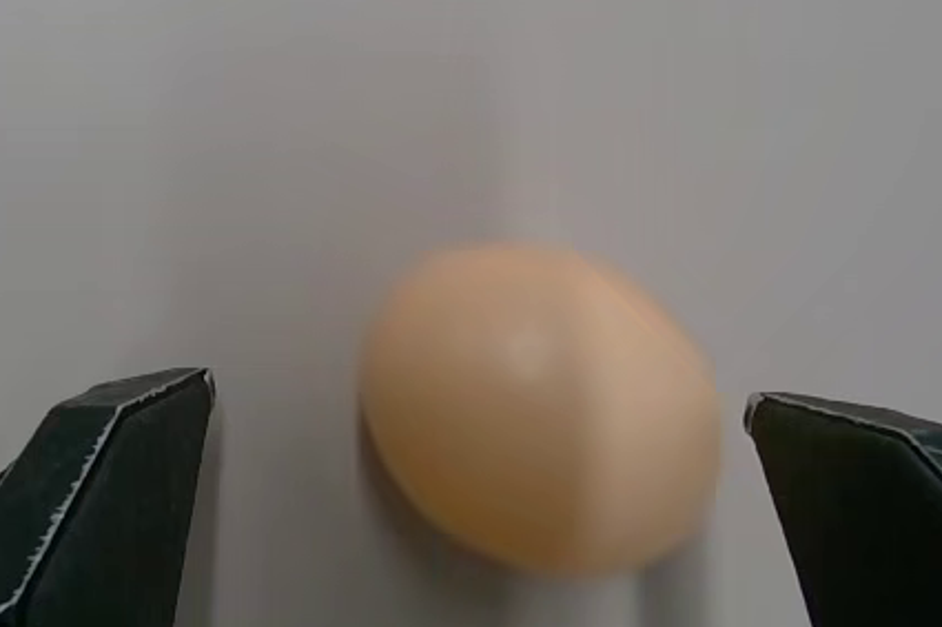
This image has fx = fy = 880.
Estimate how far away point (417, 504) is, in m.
0.111
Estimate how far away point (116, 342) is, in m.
0.111
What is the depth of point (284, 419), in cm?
11.5
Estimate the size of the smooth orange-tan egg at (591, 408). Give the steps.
Physical span ≈ 4.5 cm
Endpoints: (364, 408), (719, 408)
Span in the image = 719 − 364 = 355 px
